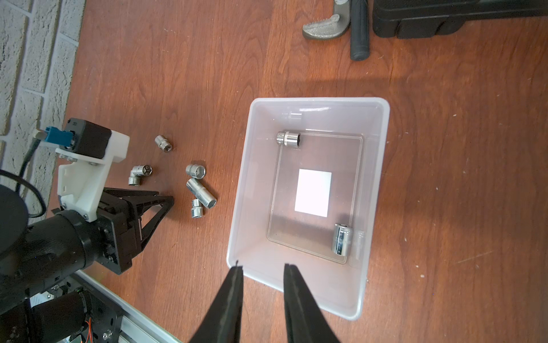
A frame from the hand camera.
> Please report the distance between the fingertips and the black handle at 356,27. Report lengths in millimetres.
240mm
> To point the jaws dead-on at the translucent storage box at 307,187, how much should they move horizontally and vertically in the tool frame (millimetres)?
right by 46mm, then down by 27mm
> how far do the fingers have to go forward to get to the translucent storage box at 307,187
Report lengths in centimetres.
12.3cm
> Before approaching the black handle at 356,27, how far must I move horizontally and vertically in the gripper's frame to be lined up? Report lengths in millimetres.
right by 96mm, then up by 122mm
